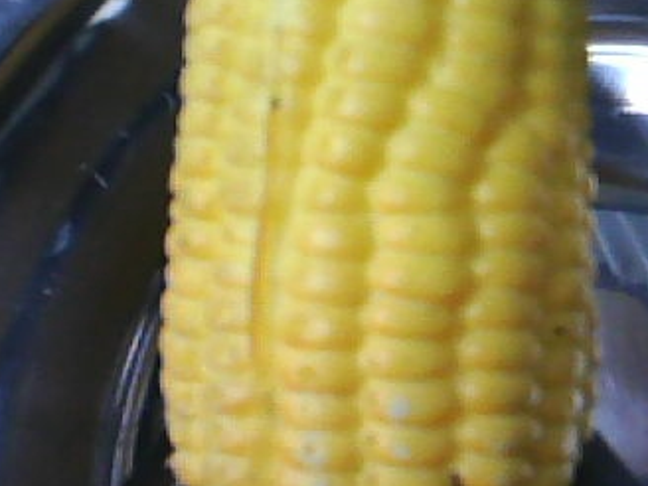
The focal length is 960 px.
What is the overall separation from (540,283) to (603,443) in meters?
0.03

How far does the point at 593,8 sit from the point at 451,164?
0.379 ft

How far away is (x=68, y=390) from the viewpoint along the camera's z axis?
0.19 meters

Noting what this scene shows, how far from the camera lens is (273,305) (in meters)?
0.09

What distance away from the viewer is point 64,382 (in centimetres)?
19.0

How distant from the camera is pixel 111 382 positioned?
196mm

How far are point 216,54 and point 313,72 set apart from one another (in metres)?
0.01

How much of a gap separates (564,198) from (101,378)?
12.9cm

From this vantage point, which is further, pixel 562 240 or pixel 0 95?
pixel 0 95

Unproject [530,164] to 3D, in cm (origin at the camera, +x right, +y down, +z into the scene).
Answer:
(1.8, -0.7, 8.6)

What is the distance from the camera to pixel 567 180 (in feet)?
0.29

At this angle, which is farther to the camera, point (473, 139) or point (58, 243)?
point (58, 243)

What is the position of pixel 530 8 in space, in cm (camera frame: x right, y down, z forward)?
(1.9, -2.1, 8.7)

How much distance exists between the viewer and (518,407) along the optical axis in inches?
3.33

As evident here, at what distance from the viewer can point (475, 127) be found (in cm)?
8.4

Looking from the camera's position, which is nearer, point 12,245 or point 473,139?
point 473,139

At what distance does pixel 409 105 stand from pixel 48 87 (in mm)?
109

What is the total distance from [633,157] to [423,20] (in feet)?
0.39

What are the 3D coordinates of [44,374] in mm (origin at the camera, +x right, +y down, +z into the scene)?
(-53, 25, 188)

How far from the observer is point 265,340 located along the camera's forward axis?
0.09 meters

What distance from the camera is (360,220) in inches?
3.27
